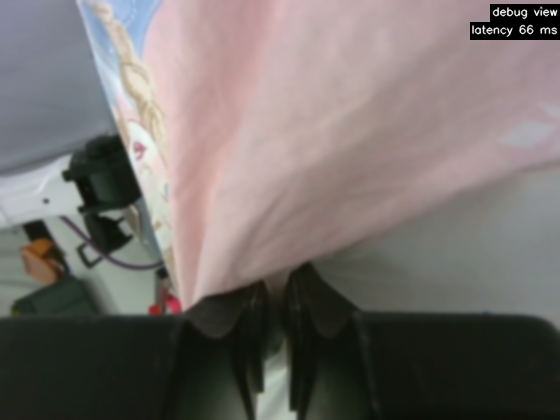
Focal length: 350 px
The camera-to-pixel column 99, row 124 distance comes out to 30.2 inches.
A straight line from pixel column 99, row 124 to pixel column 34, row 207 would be 16.8 inches long.
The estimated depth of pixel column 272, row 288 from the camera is 4.4 inches.
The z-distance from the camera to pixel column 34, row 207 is 15.8 inches.
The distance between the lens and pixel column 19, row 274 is 91.7 inches.
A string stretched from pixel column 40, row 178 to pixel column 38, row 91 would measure 13.4 inches.
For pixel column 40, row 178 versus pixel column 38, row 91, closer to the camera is pixel column 40, row 178.
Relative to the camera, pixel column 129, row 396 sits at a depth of 1.1 inches.
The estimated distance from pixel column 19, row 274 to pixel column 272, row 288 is 112.8 inches.
